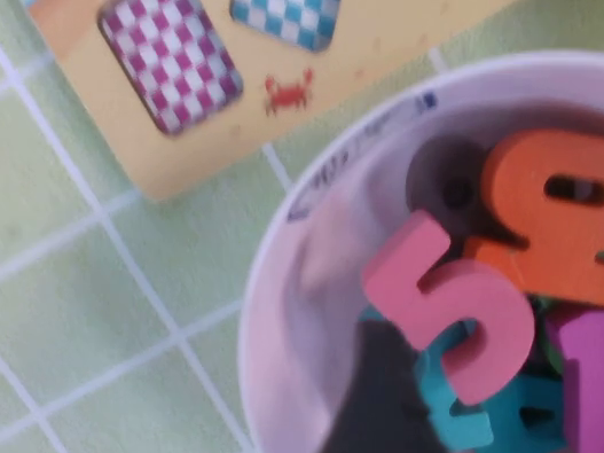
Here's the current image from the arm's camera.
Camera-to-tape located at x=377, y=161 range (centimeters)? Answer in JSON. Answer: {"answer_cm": null}
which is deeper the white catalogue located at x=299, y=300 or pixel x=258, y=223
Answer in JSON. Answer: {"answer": null}
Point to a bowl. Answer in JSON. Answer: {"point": [269, 322]}
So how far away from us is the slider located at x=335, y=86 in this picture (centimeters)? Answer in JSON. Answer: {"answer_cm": null}
